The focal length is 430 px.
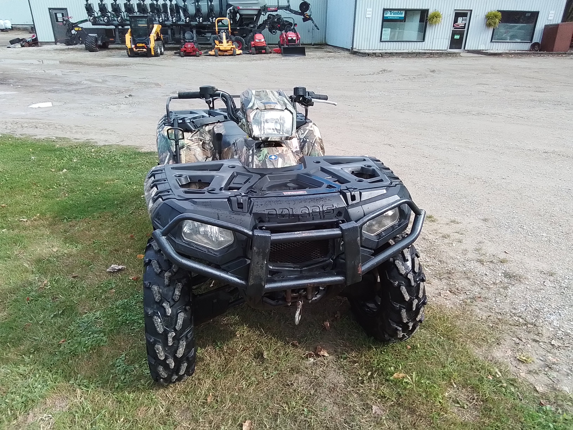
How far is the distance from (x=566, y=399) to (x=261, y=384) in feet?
5.78

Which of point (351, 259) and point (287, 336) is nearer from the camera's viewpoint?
point (351, 259)

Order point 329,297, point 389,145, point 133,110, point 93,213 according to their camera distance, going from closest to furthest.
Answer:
point 329,297, point 93,213, point 389,145, point 133,110

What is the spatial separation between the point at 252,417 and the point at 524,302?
2.27 m

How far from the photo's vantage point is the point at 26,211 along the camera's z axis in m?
4.87

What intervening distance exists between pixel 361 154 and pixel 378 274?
4356 millimetres

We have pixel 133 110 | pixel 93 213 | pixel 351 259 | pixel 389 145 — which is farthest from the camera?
pixel 133 110

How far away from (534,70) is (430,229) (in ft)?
49.3

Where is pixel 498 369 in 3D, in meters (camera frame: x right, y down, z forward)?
(1.32, 0.96, 2.67)

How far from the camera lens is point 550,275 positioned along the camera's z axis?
3.64m

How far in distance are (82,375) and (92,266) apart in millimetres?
1362

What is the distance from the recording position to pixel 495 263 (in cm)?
385

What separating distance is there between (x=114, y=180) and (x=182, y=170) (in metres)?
3.62

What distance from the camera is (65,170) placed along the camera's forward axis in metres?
6.25

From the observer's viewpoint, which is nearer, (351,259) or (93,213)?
(351,259)

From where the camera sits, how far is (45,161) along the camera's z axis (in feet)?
21.8

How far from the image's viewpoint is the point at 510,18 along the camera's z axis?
23.2 m

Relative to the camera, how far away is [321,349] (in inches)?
112

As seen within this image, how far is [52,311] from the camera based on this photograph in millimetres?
3186

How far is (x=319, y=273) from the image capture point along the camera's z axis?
224cm

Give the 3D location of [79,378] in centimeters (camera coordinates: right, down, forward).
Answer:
(-125, 99, 259)

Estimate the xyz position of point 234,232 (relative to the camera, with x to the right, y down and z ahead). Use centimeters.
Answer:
(-25, 8, 210)

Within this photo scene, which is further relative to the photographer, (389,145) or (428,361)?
(389,145)
